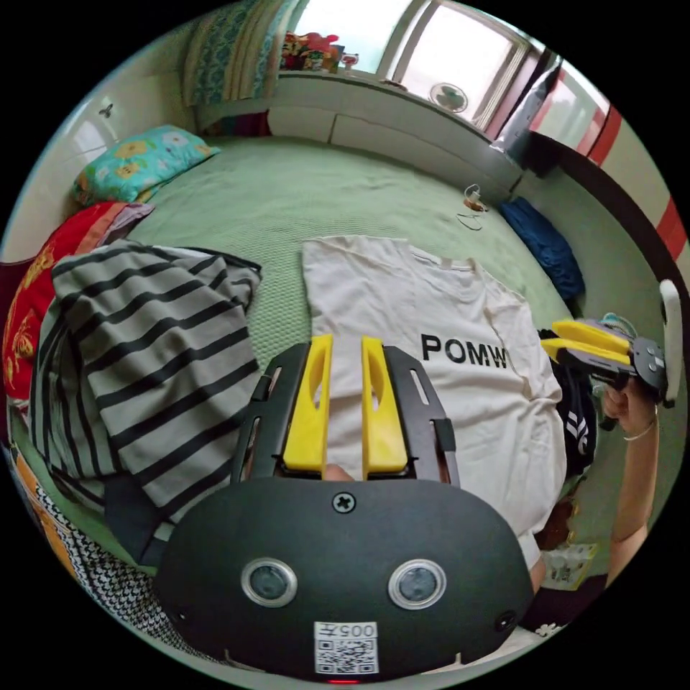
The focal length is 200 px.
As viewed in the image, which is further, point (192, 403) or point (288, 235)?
point (288, 235)

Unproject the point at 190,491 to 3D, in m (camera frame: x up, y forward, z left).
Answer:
(-0.125, 0.121, 0.142)

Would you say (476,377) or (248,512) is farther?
(476,377)

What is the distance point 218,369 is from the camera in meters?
0.174

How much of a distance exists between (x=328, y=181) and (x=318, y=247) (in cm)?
37.9

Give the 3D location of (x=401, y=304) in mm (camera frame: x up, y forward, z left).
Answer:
(76, 311, -86)

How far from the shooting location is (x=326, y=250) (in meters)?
0.317

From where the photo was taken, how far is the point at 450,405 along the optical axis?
0.868 feet

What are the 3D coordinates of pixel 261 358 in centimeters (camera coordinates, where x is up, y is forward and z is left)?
(-0.8, 22.6, 10.2)

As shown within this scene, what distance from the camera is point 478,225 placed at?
65.6 centimetres

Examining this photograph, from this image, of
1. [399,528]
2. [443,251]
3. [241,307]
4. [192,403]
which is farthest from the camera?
[443,251]

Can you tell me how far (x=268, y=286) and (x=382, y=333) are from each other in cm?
17.5

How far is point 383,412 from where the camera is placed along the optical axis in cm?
7.9

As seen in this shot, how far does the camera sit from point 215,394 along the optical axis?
0.512ft

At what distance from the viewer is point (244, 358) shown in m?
0.198

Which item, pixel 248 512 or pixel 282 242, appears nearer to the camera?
pixel 248 512

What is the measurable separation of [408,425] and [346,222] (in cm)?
43.3

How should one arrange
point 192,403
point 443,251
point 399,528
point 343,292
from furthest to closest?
point 443,251
point 343,292
point 192,403
point 399,528

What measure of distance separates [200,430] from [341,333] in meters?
0.196

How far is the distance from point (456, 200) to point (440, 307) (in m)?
0.852

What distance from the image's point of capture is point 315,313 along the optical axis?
26.2cm

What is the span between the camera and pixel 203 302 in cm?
17.6

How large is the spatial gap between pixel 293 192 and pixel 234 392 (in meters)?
0.496
